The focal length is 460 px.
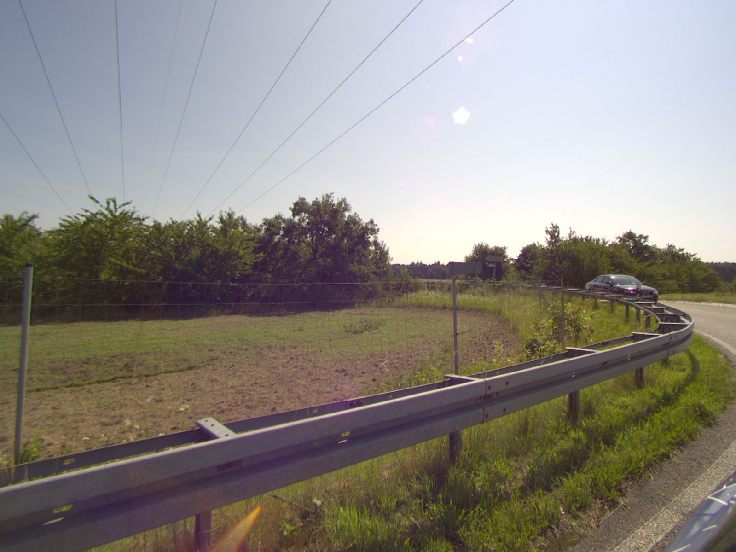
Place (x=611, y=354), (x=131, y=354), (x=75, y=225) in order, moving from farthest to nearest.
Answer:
(x=75, y=225) → (x=131, y=354) → (x=611, y=354)

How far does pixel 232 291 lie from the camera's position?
83.9 ft

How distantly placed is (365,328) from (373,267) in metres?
15.5

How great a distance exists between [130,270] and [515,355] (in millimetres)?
20008

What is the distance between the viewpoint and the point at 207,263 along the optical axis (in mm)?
26849

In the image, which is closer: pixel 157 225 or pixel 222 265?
pixel 157 225

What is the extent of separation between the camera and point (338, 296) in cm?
2932

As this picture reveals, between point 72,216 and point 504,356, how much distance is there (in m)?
25.5

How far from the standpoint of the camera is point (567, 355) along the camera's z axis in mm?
9153

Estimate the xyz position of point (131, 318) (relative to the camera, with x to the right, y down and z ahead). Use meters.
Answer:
(-11.57, 2.01, 22.05)

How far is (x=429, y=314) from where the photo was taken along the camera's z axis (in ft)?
81.1

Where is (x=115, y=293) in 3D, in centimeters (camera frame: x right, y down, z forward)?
(-1314, 88, 2345)

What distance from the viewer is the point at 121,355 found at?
12.6m

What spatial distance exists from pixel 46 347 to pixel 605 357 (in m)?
15.5

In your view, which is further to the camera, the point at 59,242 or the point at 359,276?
the point at 359,276

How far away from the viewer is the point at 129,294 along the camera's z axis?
24176 millimetres

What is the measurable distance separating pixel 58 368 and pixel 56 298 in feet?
55.6

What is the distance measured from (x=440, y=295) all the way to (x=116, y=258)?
65.0 feet

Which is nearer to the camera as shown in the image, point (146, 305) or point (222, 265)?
point (146, 305)

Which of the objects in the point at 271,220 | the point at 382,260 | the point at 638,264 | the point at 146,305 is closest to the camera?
the point at 146,305

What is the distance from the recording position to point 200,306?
2632cm

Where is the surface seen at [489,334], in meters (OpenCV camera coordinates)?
(4.46, 2.09, 17.03)

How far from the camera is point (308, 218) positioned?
2919cm
